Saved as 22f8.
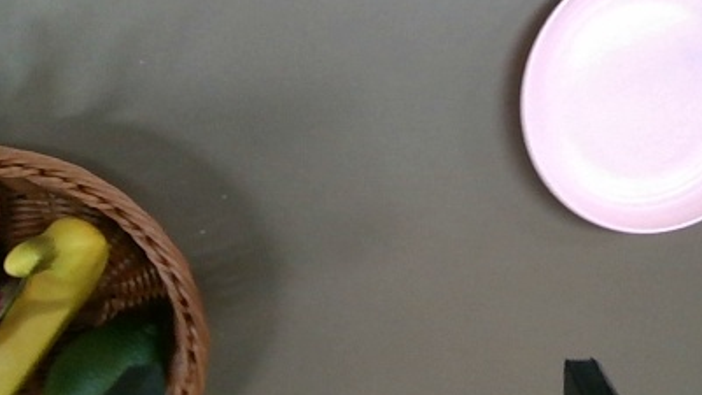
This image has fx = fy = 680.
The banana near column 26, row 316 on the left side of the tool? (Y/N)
Y

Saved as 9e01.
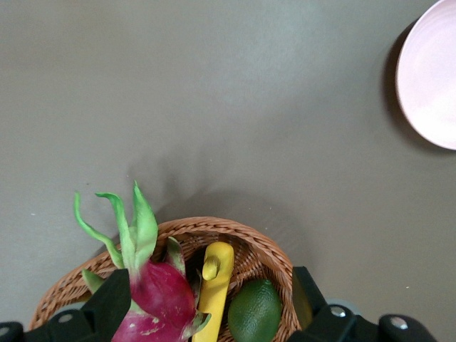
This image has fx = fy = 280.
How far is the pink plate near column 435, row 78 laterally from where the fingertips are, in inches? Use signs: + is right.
11.3

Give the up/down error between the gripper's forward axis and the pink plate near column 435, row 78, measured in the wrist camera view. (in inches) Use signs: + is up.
6.4

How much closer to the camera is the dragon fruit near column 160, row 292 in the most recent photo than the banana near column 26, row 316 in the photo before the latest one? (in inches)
5.1

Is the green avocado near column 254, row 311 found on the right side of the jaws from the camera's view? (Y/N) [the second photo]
Y

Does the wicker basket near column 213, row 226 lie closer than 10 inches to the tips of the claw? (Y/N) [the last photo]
Y

